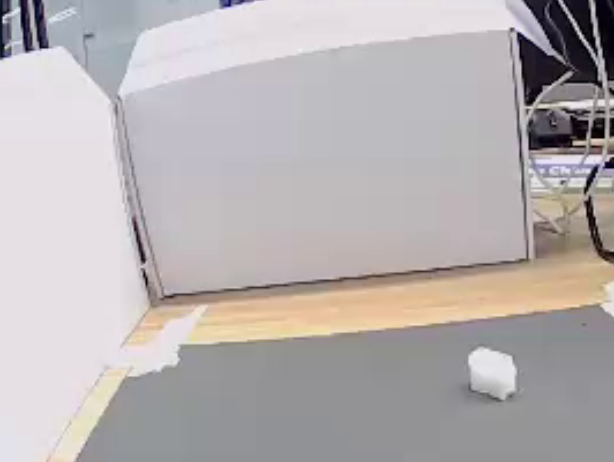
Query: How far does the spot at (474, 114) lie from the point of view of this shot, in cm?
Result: Approximately 48.5 centimeters
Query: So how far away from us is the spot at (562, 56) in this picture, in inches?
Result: Approximately 20.7 inches
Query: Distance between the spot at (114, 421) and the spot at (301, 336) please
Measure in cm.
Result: Approximately 16.4 centimeters
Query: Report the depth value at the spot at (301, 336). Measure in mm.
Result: Approximately 480 millimeters
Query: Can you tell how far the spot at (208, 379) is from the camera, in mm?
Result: Approximately 441 millimeters
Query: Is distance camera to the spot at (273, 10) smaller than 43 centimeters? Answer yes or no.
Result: No
